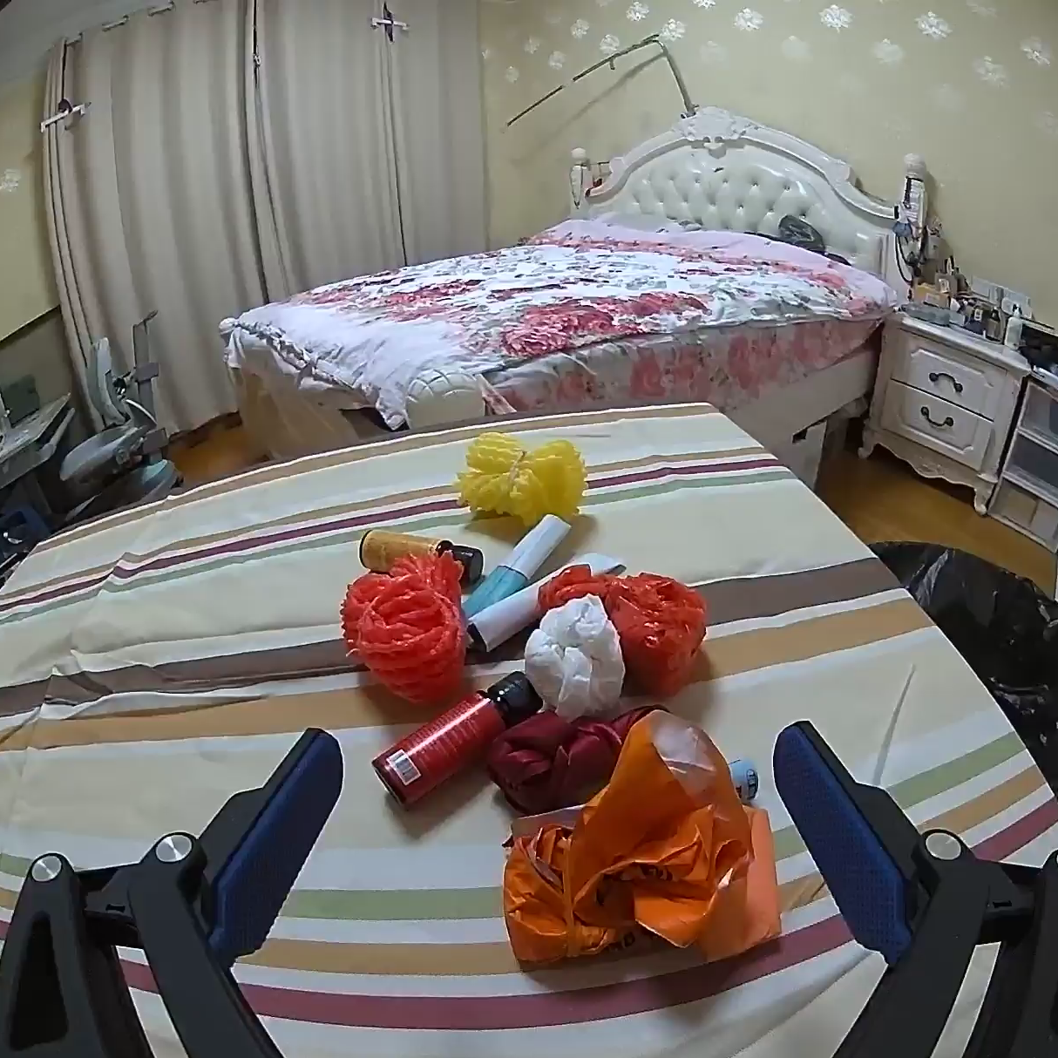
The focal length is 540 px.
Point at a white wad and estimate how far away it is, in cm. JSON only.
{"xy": [575, 659], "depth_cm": 19.1}
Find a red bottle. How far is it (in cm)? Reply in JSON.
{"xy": [453, 742], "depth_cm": 18.7}
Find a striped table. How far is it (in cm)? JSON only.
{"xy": [139, 698], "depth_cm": 22.7}
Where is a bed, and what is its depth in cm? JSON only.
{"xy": [549, 323], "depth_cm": 72.4}
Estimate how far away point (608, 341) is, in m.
0.74
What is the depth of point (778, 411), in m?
1.15
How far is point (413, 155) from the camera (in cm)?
215.8
